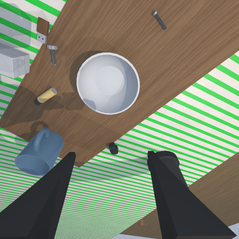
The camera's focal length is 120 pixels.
Is the spot at 211,62 out past 10cm from the camera? Reply YES or NO. Answer: YES
Tell me the distance from the camera to the mug located at 44,152. In centimetres, please. Answer: approx. 25.6cm
What's the camera depth reading for the bolt located at 53,52? In centimetres, please. Answer: approx. 20.0cm
Find the distance between the battery located at 45,96 and the camera. In centimetres, please. Answer: approx. 23.8cm
Estimate the distance that separates the bowl located at 108,83 and the plug located at 113,148. In centimetres, please. Answer: approx. 16.7cm
Which is the more faraway one, the plug located at 113,148 or the spot at 85,0? Answer: the plug located at 113,148
